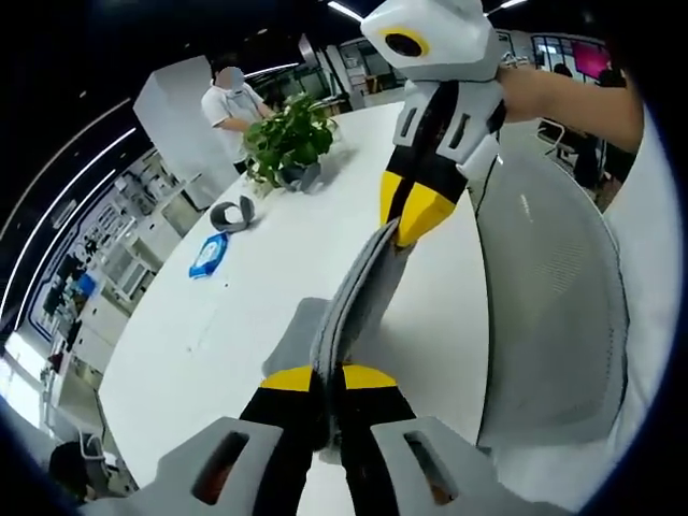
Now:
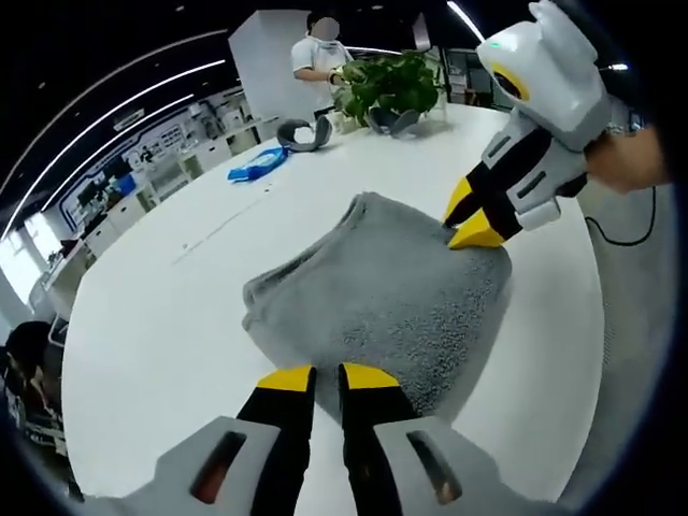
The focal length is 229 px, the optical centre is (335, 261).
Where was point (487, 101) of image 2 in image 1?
[390, 80]
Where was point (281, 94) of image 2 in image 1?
[196, 148]
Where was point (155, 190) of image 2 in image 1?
[115, 283]
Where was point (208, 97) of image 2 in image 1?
[129, 167]
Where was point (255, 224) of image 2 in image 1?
[231, 318]
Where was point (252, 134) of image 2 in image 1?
[183, 198]
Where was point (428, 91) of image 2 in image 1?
[322, 138]
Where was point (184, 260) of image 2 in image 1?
[194, 359]
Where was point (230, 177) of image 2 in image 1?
[191, 275]
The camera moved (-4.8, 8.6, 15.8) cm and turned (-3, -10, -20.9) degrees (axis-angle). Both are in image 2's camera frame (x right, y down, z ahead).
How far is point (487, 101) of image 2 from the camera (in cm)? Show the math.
Match in image 1: (390, 80)
Lens distortion: too large to triangulate
Estimated depth ≈ 415.1 cm
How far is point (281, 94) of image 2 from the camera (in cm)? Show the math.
Match in image 1: (196, 148)
Lens distortion: too large to triangulate
Estimated depth ≈ 249.2 cm
